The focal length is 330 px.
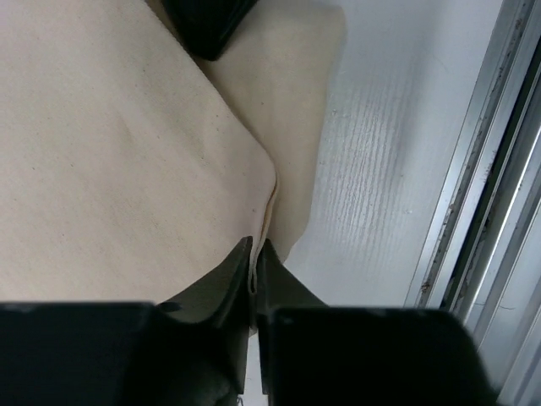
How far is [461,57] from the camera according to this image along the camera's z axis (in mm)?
193

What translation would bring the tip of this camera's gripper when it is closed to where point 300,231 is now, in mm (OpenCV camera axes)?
(26, -1, 72)

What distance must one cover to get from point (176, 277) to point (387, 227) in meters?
0.14

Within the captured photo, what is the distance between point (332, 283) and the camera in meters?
0.24

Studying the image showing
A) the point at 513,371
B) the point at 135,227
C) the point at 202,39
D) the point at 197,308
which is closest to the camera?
the point at 197,308

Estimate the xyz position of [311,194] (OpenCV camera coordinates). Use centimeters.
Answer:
(2.7, -0.8, 21.3)

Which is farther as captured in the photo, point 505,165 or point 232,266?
point 505,165

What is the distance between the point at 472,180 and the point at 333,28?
0.13 meters

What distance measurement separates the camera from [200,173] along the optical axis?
0.595ft

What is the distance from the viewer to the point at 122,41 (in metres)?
0.16

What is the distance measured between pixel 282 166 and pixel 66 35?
4.99 inches

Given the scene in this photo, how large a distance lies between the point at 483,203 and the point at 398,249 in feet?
0.21

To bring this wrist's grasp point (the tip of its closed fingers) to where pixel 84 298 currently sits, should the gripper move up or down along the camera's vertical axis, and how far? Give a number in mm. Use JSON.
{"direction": "down", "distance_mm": 40}

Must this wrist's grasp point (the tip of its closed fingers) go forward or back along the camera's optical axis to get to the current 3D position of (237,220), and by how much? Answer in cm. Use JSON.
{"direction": "forward", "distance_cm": 3.8}

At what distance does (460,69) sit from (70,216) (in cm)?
24.4

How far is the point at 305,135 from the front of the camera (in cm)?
19.2

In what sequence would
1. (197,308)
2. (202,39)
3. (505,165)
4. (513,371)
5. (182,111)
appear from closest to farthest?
1. (197,308)
2. (202,39)
3. (182,111)
4. (505,165)
5. (513,371)

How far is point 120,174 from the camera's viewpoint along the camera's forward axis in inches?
7.18

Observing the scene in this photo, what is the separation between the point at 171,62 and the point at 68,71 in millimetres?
53

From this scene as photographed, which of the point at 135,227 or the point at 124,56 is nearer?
the point at 124,56

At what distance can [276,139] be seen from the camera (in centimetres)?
18.8

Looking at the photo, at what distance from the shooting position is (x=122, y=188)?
0.18 m

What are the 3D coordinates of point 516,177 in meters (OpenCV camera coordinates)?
(0.161, -0.019, 0.213)

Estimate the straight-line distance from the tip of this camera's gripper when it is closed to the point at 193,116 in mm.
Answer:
76

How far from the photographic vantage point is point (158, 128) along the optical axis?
17.3cm

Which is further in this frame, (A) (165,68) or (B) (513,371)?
(B) (513,371)

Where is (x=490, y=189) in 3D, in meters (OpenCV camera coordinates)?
(0.148, -0.012, 0.219)
